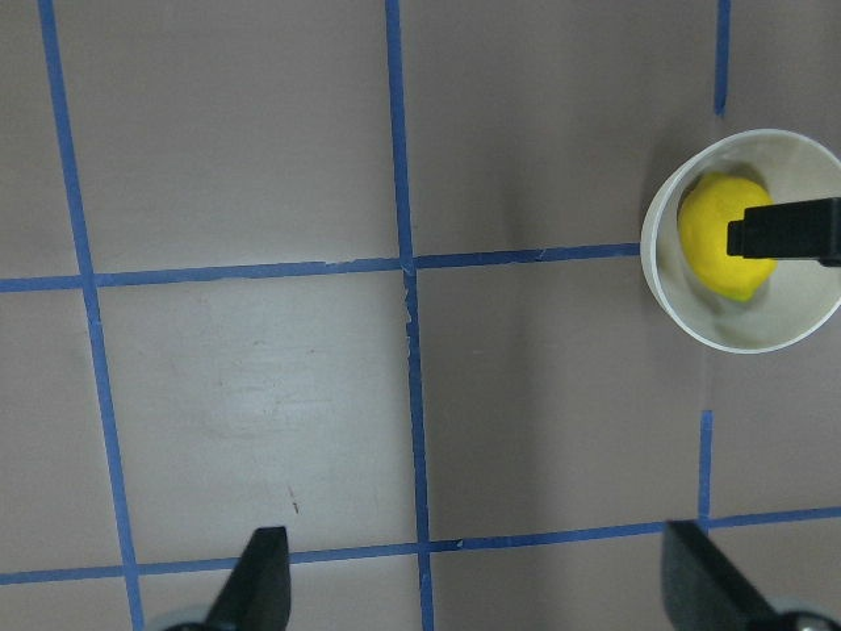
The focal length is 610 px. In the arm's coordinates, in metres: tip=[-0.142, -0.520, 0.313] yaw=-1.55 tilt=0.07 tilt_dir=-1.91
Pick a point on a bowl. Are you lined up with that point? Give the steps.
Bowl: at (795, 167)
Spot straight below the gripper: (415, 335)
Gap right in the picture ≈ 0.263 m
Gap up in the picture ≈ 0.120 m
Picture right, in the arm's axes = (cos(yaw), sin(yaw)) = (cos(-1.55), sin(-1.55)) = (0.021, -1.000)
Picture up, in the arm's axes = (-sin(yaw), cos(yaw)) = (1.000, 0.021)
Move = gap right × picture right + gap up × picture up = 0.263 × (0.021, -1.000) + 0.120 × (1.000, 0.021) = (0.126, -0.260) m
Target = tip + move = (-0.142, -0.520) + (0.126, -0.260) = (-0.016, -0.780) m
Length of the move = √(0.126² + (-0.260)²) = 0.289 m
Lined up (within 0.02 m)? 0.289 ≥ 0.02, so no
